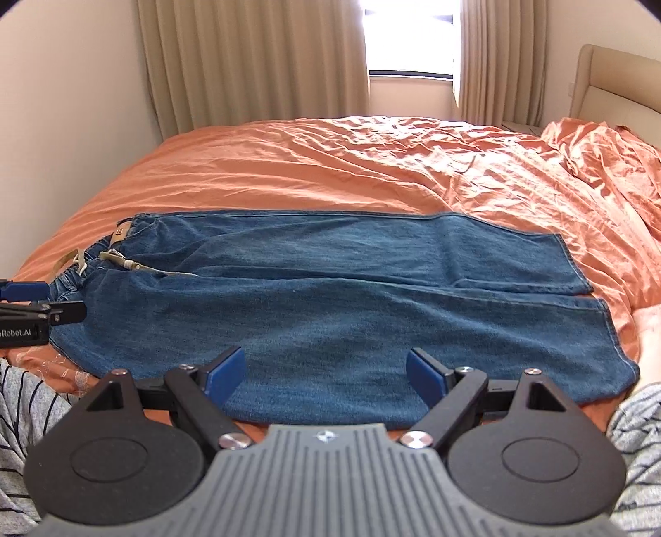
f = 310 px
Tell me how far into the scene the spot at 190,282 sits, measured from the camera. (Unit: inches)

16.0 in, roughly.

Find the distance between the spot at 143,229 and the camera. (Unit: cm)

Depth: 53.8 cm.

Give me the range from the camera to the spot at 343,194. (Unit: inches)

The depth is 25.3 in.

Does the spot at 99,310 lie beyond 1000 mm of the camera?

no

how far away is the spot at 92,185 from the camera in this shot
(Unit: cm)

Estimated at 118.6 cm.

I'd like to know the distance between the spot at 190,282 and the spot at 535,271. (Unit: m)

About 0.534 m.

